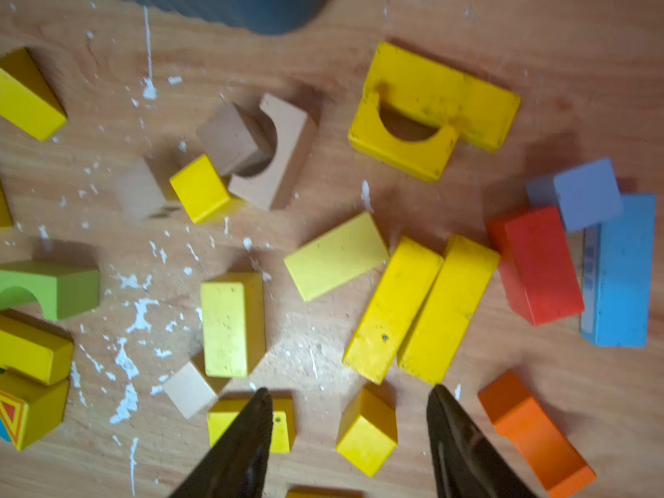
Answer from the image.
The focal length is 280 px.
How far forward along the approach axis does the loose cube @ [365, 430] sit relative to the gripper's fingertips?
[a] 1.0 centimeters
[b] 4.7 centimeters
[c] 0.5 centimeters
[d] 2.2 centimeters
[b] 4.7 centimeters
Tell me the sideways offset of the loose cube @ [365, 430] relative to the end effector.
0.7 centimeters right
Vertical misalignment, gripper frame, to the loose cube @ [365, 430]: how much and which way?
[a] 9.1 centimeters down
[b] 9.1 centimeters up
[a] 9.1 centimeters down
